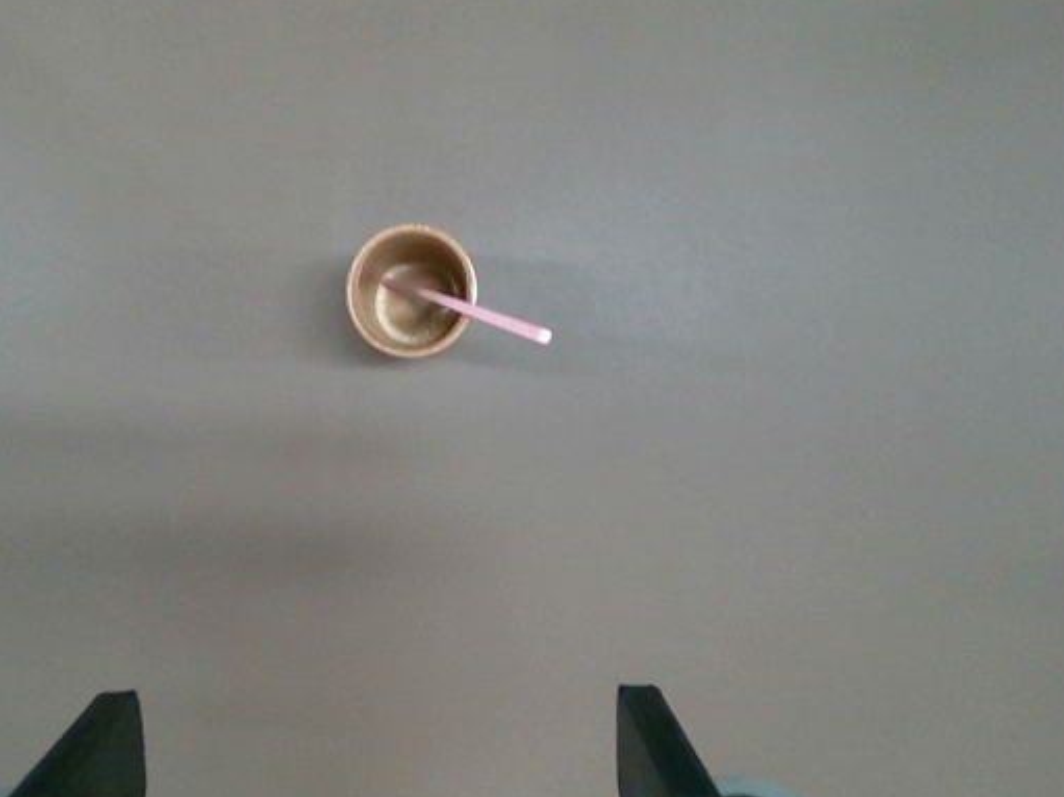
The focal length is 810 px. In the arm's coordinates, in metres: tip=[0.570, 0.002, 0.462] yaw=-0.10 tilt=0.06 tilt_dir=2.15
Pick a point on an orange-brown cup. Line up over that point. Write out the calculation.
Orange-brown cup: at (398, 323)
Where the gripper would land: (439, 444)
Offset right in the picture ≈ -0.027 m
Offset up in the picture ≈ 0.093 m
Picture right, in the arm's axes = (cos(yaw), sin(yaw)) = (cos(-0.10), sin(-0.10)) = (0.995, -0.100)
Picture up, in the arm's axes = (-sin(yaw), cos(yaw)) = (0.100, 0.995)
Move = offset right * picture right + offset up * picture up = -0.027 * (0.995, -0.100) + 0.093 * (0.100, 0.995) = (-0.018, 0.095) m
Target = tip + move = (0.570, 0.002) + (-0.018, 0.095) = (0.552, 0.097) m
Distance to move = sqrt((-0.018)^2 + 0.095^2) = 0.097 m
Lined up before the move (within 0.02 m)? 0.097 >= 0.02, so no
